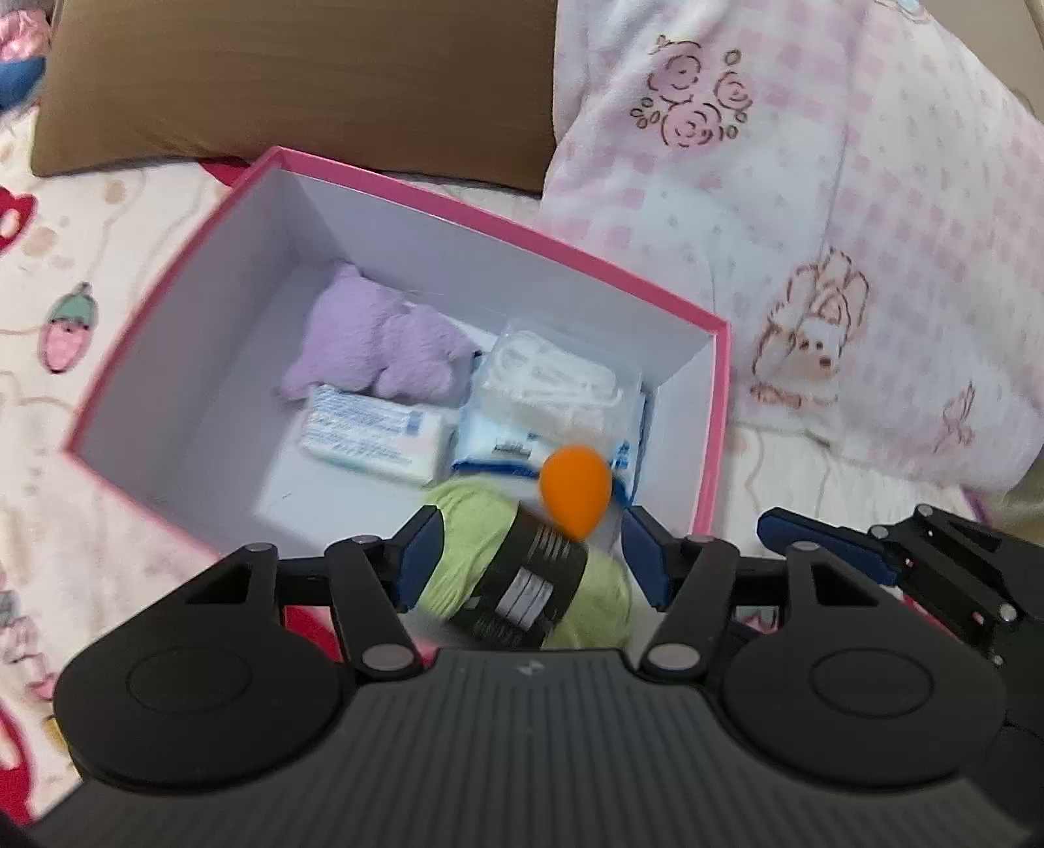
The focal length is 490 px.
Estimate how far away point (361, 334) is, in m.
0.245
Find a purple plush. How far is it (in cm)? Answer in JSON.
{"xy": [364, 340], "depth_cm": 24.5}
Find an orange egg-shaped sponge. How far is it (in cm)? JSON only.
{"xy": [574, 475], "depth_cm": 22.5}
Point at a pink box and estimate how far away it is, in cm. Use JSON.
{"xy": [183, 422], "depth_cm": 21.5}
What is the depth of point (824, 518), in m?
0.315
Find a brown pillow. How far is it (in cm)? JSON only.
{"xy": [429, 87], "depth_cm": 26.2}
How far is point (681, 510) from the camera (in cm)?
20.9
